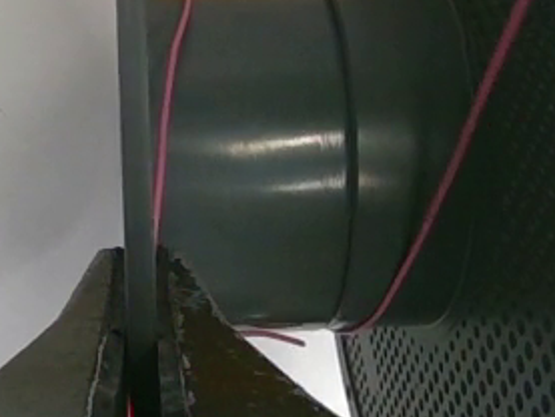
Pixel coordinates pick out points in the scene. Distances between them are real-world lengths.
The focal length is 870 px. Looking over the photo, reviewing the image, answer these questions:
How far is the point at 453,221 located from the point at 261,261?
1.37 inches

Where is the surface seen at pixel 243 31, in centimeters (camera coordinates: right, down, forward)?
(-0.7, -3.3, 16.1)

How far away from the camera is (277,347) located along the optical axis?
0.334 metres

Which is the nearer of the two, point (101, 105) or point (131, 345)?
point (131, 345)

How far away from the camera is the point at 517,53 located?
140 millimetres

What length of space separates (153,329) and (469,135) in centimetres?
7.6

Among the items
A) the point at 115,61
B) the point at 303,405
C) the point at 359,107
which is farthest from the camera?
the point at 115,61

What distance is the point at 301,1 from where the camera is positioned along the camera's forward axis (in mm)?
167

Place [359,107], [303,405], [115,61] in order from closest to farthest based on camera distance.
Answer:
1. [303,405]
2. [359,107]
3. [115,61]

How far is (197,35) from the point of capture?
0.159 m

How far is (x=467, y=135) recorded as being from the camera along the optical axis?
0.156m

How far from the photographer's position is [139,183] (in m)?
0.108

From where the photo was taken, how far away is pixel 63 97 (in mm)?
317

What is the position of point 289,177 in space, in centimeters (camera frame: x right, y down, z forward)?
(0.2, -0.6, 15.7)

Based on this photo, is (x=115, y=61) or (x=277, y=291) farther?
(x=115, y=61)

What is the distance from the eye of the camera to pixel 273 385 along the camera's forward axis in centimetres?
8.9

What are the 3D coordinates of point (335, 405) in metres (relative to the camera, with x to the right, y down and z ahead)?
(0.020, 0.074, 0.338)

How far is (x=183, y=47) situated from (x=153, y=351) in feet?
0.242

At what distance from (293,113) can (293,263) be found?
0.028 m

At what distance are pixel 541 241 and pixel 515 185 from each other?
11 millimetres

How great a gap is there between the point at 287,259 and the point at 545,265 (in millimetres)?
46

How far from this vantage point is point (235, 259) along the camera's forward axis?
159 mm
